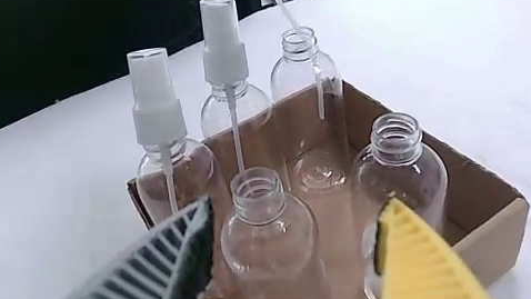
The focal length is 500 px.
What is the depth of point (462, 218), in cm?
27.8
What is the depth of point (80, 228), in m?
0.347
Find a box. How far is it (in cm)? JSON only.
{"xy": [497, 240], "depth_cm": 23.8}
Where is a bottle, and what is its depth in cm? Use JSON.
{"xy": [269, 235], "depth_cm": 18.8}
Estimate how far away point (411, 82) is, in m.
0.411
